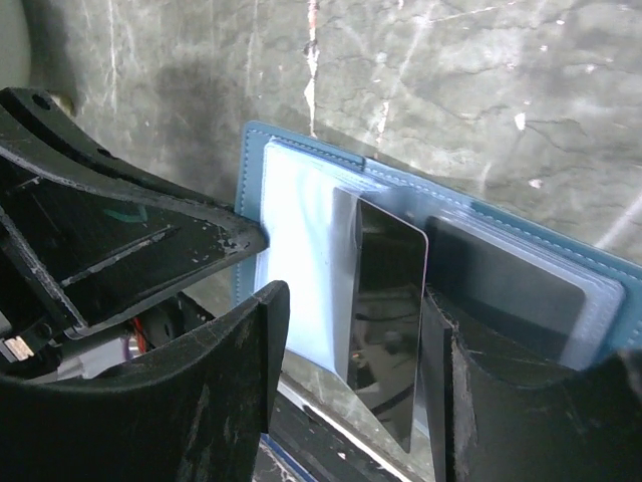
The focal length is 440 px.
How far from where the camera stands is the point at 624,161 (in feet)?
0.325

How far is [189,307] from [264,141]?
18.4 centimetres

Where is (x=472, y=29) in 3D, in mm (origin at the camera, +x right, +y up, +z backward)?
(42, 59, -117)

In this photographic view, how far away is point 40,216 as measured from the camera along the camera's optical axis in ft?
0.599

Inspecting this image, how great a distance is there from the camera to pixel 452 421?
8.4cm

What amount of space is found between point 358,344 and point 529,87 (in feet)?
0.347

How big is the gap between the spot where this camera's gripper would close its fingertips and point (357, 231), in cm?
2.2

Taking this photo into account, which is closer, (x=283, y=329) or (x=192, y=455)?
(x=192, y=455)

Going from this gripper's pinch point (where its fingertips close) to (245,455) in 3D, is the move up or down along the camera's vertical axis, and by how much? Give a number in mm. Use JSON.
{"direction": "down", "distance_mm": 30}

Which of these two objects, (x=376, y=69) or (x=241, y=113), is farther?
(x=241, y=113)

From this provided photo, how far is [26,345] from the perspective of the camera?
172 millimetres

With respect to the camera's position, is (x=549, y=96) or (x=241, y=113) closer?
(x=549, y=96)

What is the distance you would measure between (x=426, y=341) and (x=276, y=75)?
0.408 feet

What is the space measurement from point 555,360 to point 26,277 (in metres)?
0.193

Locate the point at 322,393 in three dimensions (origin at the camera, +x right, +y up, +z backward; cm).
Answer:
(0.1, -8.1, -23.2)

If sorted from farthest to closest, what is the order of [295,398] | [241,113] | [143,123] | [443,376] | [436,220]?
[143,123] > [295,398] > [241,113] > [436,220] > [443,376]

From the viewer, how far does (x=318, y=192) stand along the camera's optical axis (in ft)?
0.549

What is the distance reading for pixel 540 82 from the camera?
10.8 cm

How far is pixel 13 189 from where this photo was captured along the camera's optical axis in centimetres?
17.6

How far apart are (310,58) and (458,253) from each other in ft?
0.301

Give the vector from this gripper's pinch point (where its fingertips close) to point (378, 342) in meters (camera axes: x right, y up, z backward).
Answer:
(0.010, -0.019, -0.010)

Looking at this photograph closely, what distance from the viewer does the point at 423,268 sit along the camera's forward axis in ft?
0.452

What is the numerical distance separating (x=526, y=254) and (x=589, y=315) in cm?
2.4

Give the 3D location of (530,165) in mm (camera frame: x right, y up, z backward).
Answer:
(59, 21, -116)

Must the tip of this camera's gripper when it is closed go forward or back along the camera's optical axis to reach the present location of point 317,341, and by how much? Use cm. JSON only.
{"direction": "forward", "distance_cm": 4.5}

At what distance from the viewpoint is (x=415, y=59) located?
0.436 ft

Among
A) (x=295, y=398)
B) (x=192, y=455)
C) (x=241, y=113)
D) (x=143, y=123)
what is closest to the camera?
(x=192, y=455)
